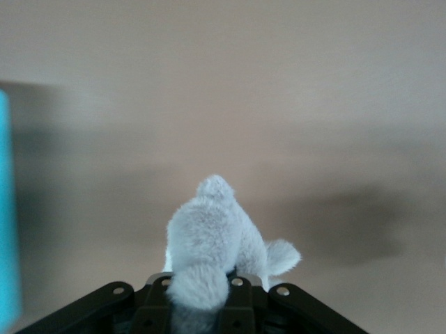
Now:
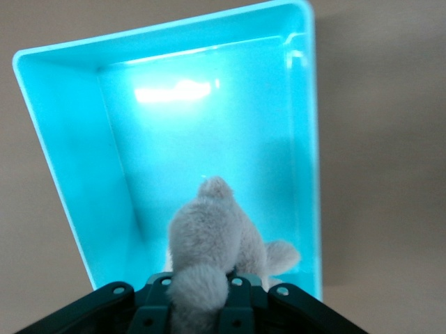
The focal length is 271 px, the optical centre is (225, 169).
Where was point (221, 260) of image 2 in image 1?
moved
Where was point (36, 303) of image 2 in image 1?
out of view
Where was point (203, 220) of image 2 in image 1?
moved
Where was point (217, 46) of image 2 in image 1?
out of view
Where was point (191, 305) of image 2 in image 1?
moved
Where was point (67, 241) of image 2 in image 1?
out of view
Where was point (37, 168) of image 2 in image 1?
out of view
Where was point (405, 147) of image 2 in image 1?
[112, 209]
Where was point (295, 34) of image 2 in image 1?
out of view
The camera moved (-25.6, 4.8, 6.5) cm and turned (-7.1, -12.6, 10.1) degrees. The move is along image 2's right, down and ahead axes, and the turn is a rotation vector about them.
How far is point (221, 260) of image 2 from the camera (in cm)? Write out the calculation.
In image 1: it moved, so can't triangulate
Estimated depth: about 13.6 cm
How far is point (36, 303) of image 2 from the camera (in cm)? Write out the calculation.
In image 1: out of view, so can't triangulate
Estimated depth: about 46.8 cm
